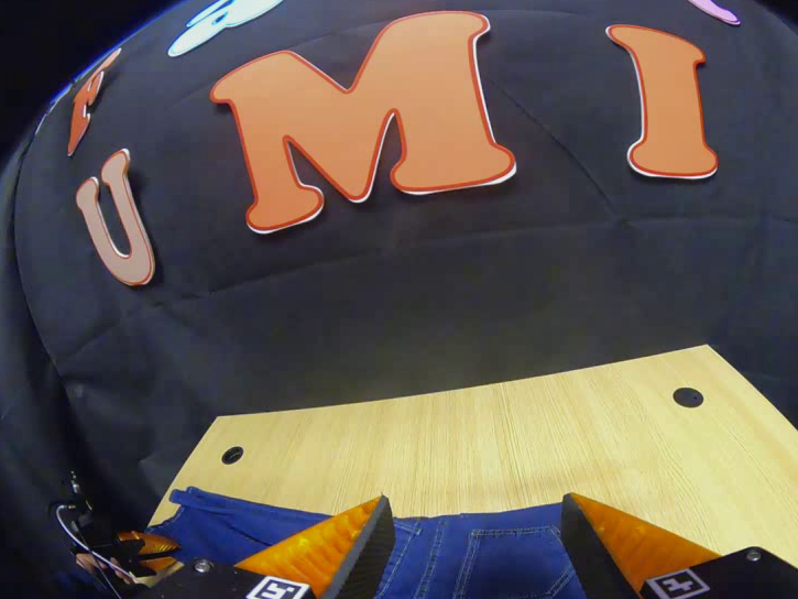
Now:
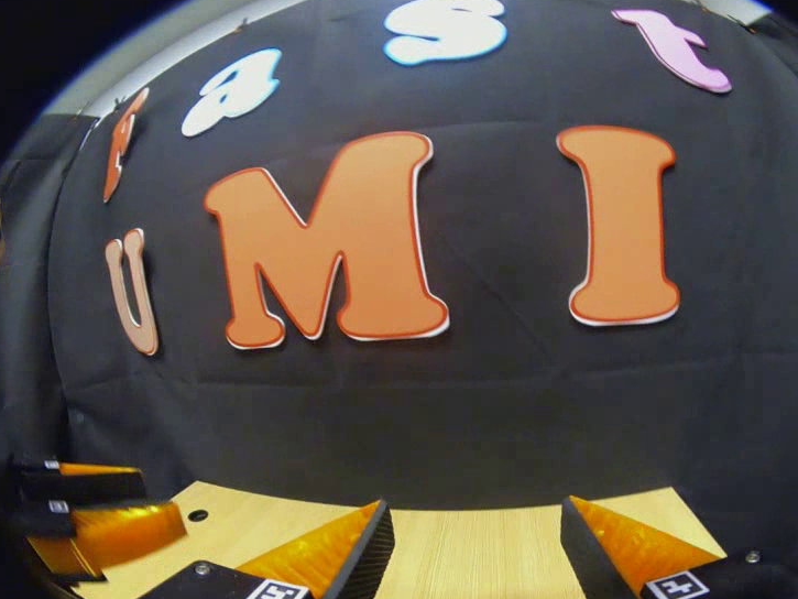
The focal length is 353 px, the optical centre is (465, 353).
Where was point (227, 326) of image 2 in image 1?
[247, 212]
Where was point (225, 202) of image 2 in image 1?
[238, 89]
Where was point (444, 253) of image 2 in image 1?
[507, 109]
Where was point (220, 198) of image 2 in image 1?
[232, 87]
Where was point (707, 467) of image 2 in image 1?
[743, 324]
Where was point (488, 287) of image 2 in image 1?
[552, 142]
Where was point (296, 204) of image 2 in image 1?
[334, 74]
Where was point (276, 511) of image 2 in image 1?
[319, 424]
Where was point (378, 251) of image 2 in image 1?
[435, 107]
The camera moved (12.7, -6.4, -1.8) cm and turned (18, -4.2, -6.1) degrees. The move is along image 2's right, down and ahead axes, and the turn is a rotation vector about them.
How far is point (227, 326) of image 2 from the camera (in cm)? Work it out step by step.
In image 1: (247, 212)
Lens distortion: too large to triangulate
Estimated depth: about 45.8 cm
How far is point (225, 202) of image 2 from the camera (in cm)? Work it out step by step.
In image 1: (238, 89)
Lens distortion: too large to triangulate
Estimated depth: about 39.3 cm
